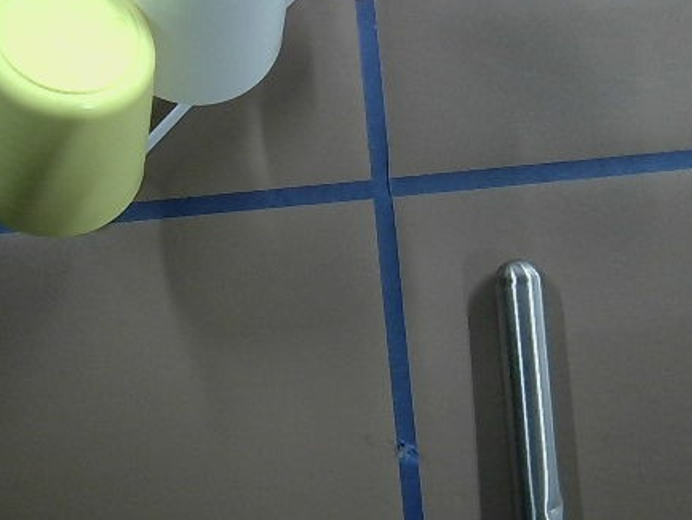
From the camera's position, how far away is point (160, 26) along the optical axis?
0.252m

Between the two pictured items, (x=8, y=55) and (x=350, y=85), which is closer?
(x=8, y=55)

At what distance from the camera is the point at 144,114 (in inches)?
10.02

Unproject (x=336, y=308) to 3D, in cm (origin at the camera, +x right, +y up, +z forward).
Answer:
(-0.5, -2.4, 38.0)

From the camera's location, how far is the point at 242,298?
0.379 m

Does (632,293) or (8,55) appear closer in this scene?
(8,55)

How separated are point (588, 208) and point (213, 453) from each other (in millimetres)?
227

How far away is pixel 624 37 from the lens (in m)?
0.385

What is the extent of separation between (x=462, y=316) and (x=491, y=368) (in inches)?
1.18

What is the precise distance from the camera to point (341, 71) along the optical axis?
1.252ft

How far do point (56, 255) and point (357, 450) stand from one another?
7.23 inches

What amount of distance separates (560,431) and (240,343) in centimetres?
16.7

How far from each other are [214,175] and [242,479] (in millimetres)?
156

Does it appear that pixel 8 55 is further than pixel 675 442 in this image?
No

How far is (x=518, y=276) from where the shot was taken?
0.366m

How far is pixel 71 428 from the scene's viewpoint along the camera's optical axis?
14.78 inches

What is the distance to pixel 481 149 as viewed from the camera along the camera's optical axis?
38.3cm

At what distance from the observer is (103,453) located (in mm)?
376

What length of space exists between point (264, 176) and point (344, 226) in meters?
0.048

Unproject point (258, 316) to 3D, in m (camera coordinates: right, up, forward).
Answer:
(-0.045, -0.029, 0.379)

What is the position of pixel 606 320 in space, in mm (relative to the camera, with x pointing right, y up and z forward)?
(131, -30, 383)
